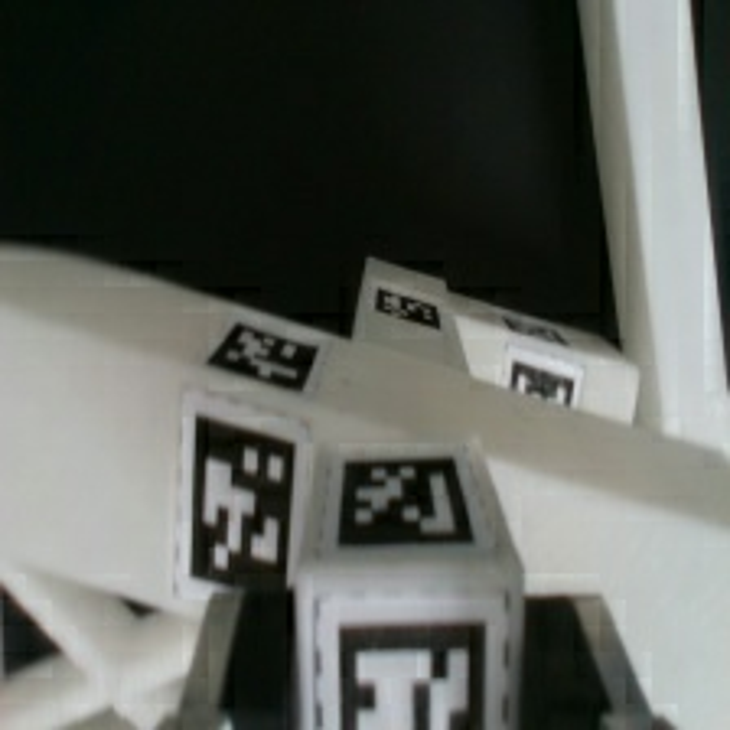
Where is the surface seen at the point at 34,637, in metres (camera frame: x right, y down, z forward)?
(-0.145, 0.068, 0.223)

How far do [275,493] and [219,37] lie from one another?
0.379 ft

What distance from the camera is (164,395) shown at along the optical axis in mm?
109

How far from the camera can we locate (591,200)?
7.33 inches

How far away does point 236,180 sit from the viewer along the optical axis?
190mm

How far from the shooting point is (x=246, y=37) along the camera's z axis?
18.3 centimetres

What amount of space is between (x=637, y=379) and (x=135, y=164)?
181mm

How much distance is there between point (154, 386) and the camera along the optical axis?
0.109 m

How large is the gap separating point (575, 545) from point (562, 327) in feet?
0.250

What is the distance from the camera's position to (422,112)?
0.184m

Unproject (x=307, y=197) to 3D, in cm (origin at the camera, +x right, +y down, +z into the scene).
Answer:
(-2.3, -3.4, 19.0)

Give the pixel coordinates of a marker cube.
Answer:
[360,490]

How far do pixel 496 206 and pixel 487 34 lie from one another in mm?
34

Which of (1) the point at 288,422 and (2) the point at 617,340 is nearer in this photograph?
(1) the point at 288,422

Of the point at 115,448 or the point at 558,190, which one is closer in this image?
the point at 115,448

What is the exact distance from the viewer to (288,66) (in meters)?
0.184

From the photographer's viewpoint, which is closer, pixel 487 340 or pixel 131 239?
pixel 487 340

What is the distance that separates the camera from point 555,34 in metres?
0.178
